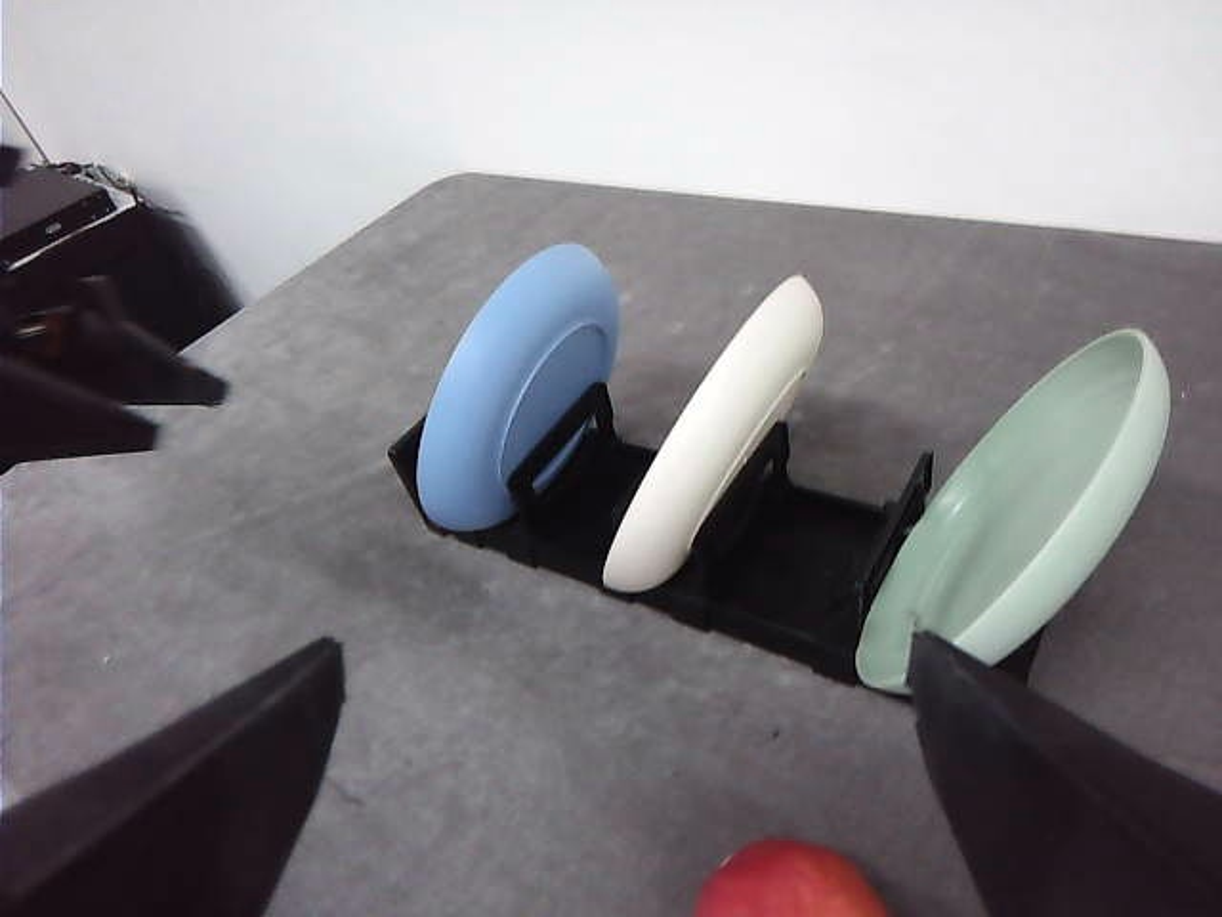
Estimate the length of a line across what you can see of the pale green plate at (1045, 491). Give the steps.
True size ≈ 17.4 cm
Edge pixels: (888, 689), (1158, 352)
Size in pixels = √((1158 - 888)² + (689 - 352)²) = 432 px
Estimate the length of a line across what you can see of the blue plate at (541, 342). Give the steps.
True size ≈ 18.0 cm
Edge pixels: (426, 510), (600, 263)
Size in pixels = √((600 - 426)² + (510 - 263)²) = 302 px
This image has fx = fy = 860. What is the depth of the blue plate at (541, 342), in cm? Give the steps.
Distance = focal length · true size / size in pixels = 860 · 18.0 / 302 = 51.3 cm
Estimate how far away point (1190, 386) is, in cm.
56.3
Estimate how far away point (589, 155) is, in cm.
96.2
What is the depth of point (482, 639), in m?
0.54
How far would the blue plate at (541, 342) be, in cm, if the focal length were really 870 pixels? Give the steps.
Distance = focal length · true size / size in pixels = 870 · 18.0 / 302 = 51.9 cm
